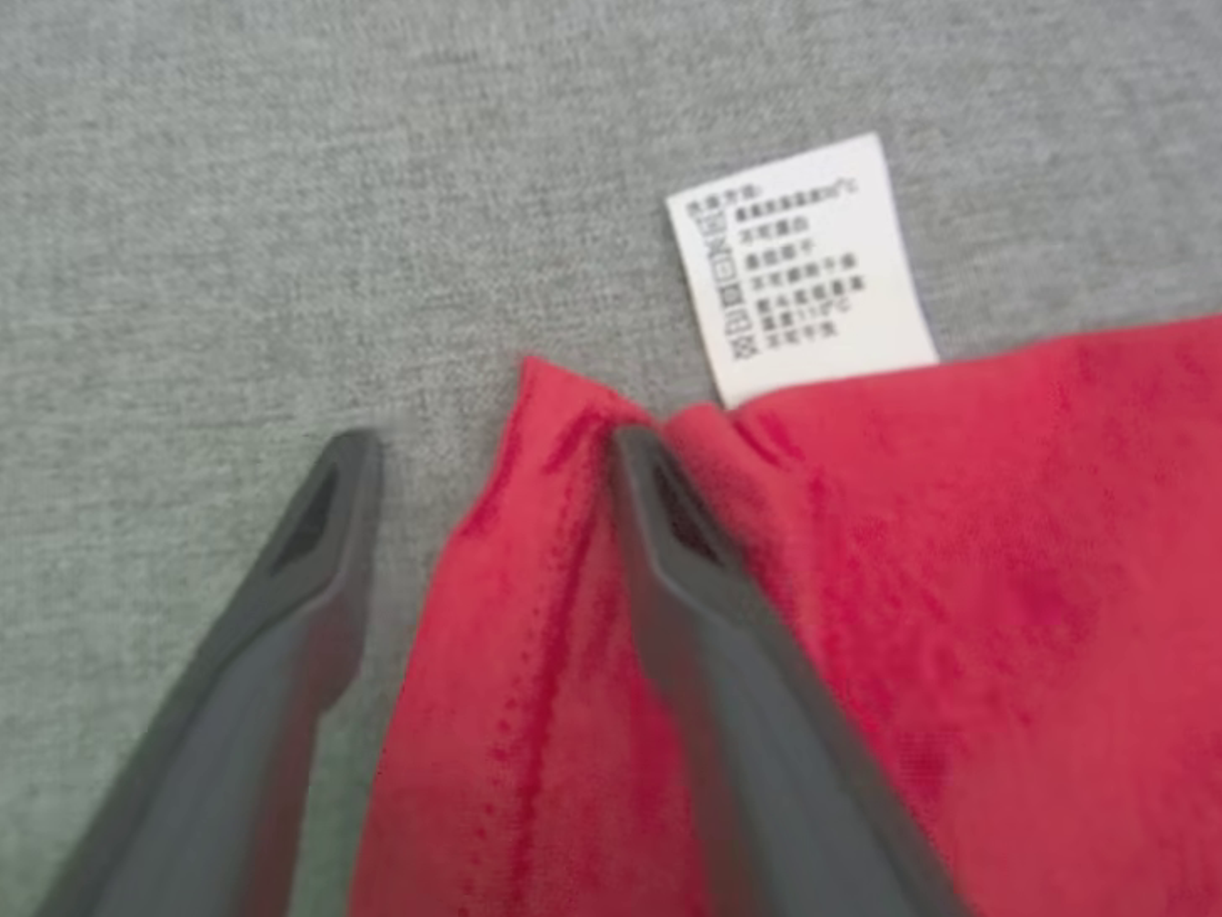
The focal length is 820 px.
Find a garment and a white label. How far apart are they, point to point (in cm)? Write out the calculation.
Garment: at (1175, 571), depth ≈ 9.3 cm
White label: at (803, 291), depth ≈ 9.9 cm
Difference across the image ≈ 5.4 cm
Depth difference = 9.9 − 9.3 = 0.6 cm
Total distance = √(difference across the image² + depth difference²) = √(5.4² + 0.6²) = 5.4 cm
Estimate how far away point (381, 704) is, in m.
0.10
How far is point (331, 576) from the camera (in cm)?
7.8
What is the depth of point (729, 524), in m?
0.09
